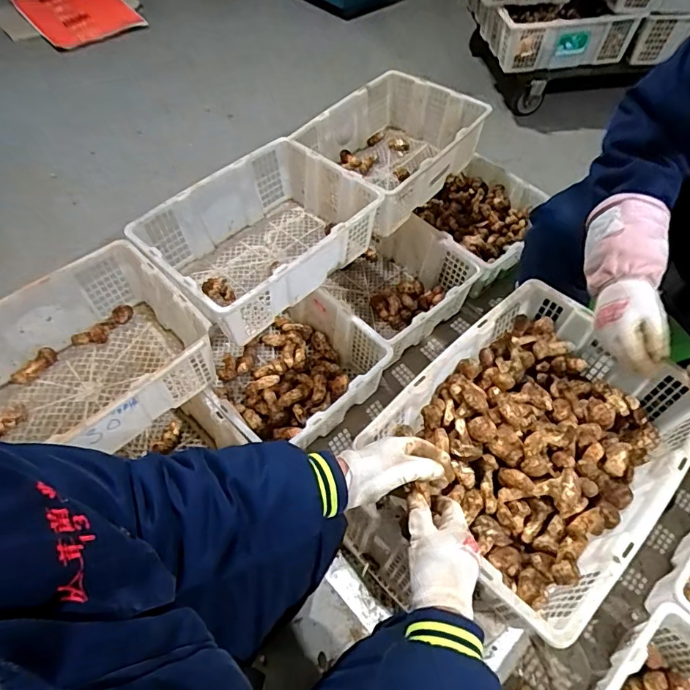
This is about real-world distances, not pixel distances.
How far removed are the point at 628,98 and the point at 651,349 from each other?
0.373m

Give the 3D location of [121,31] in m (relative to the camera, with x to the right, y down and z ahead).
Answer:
(-0.762, -1.069, 1.644)

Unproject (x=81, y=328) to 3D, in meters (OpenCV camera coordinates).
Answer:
(-0.570, -0.036, 1.043)

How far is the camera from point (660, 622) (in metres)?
0.779

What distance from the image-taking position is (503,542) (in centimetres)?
72.7

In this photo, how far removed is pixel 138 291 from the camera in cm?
105.0

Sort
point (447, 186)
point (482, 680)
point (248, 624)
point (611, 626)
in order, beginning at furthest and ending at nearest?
point (447, 186) > point (611, 626) > point (248, 624) > point (482, 680)

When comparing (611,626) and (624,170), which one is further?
(611,626)

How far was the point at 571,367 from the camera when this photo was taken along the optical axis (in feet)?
2.822

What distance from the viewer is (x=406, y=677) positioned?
411 mm

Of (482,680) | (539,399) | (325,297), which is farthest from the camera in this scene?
(325,297)

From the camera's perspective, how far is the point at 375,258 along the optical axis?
144.9cm

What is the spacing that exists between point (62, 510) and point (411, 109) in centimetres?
146.4

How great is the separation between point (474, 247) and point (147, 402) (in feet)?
3.002

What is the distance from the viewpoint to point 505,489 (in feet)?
2.418

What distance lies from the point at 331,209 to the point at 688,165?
0.769m

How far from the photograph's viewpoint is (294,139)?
121.6cm

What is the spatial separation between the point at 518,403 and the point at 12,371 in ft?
3.161

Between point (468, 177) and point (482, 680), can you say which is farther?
point (468, 177)

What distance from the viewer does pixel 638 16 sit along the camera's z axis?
61.71 inches

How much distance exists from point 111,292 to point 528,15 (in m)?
1.632

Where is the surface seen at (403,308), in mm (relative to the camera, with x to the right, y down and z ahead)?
(161, -101, 1313)

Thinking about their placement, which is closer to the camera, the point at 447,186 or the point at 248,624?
the point at 248,624
